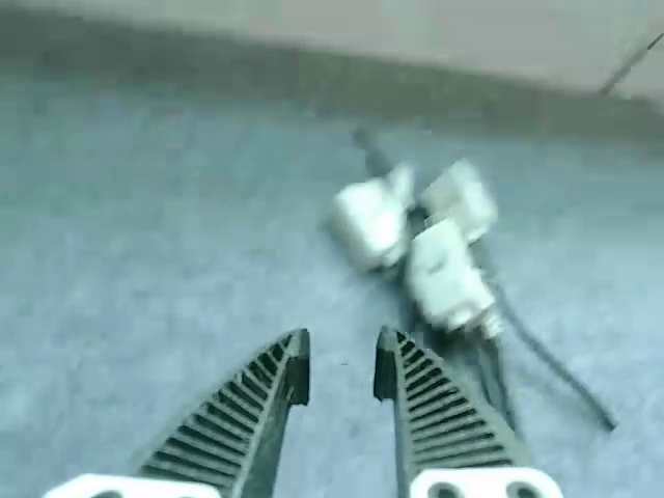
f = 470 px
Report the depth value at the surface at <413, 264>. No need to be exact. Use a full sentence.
From where the picture was taken, the surface at <413, 264> is about 27 centimetres away.

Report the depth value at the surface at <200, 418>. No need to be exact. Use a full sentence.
From where the picture was taken, the surface at <200, 418> is about 9 centimetres away.

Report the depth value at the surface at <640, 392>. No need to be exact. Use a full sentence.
From where the picture was taken, the surface at <640, 392> is about 28 centimetres away.

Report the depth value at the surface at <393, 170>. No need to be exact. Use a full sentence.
From where the picture was taken, the surface at <393, 170> is about 35 centimetres away.

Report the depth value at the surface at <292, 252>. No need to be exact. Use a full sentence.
From where the picture was taken, the surface at <292, 252> is about 28 centimetres away.

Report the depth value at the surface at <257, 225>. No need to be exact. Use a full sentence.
From where the picture was taken, the surface at <257, 225> is about 29 centimetres away.

